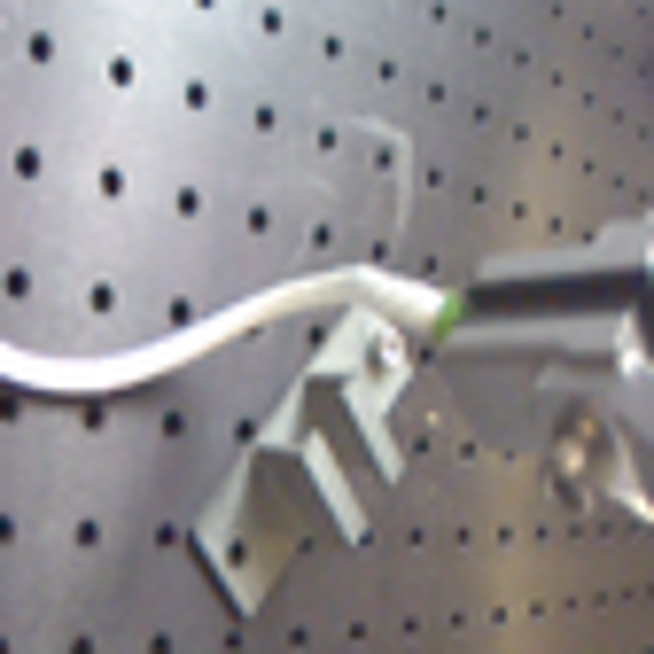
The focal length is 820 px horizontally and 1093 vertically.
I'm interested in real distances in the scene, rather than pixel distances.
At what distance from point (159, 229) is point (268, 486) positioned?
6.7cm

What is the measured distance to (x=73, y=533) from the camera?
0.215 meters

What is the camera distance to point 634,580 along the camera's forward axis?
0.382 m

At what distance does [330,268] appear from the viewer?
26.8cm

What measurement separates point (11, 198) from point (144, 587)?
9.0cm

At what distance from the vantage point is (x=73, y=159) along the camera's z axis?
8.49 inches

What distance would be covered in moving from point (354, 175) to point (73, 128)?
99 millimetres

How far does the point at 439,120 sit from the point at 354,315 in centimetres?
7.0

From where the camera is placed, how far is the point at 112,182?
235 mm

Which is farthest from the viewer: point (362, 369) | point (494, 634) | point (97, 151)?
point (494, 634)

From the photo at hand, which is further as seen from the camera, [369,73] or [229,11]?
[369,73]

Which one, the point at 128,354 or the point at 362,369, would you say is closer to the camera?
the point at 128,354

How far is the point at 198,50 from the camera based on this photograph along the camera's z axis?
0.240 meters

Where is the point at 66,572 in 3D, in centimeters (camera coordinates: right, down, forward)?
(-7.1, 5.0, 21.2)

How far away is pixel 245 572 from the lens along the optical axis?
0.243 m

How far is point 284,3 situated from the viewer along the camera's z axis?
0.848ft

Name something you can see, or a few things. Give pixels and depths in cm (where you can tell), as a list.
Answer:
- grey bracket [307, 478]: 23.0 cm
- cable [151, 369]

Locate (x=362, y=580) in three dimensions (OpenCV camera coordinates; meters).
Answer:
(0.012, 0.065, 0.275)
